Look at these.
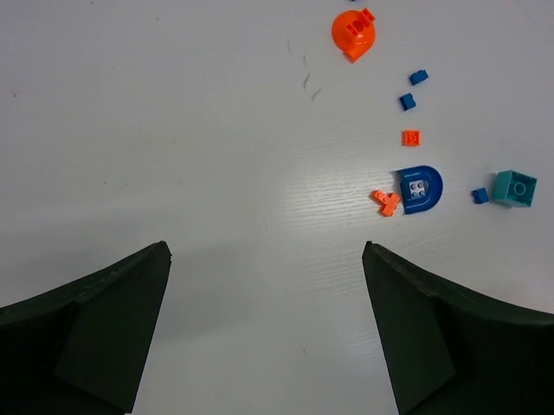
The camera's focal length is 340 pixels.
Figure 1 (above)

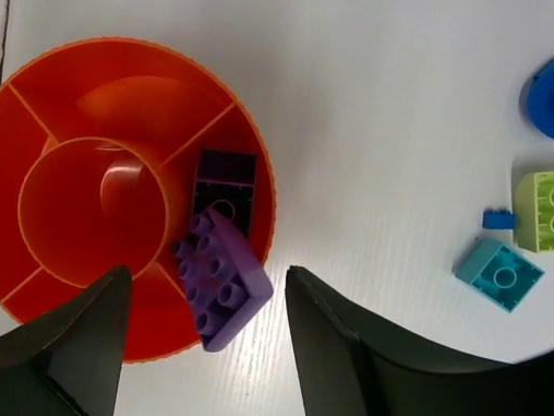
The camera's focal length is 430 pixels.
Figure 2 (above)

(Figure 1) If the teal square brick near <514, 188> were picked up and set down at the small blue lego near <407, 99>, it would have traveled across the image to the left.
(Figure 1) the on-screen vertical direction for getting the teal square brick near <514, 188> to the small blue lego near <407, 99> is up
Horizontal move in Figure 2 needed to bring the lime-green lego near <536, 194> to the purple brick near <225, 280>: left.
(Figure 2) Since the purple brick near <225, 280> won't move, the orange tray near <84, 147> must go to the right in the image to meet it.
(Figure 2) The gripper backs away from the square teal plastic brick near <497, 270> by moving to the left.
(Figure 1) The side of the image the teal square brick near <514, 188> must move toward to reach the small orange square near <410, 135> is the left.
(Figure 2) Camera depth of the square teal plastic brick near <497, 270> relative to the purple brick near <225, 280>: farther.
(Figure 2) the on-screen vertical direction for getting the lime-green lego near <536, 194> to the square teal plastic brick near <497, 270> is down
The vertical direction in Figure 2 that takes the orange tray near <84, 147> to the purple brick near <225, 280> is down.
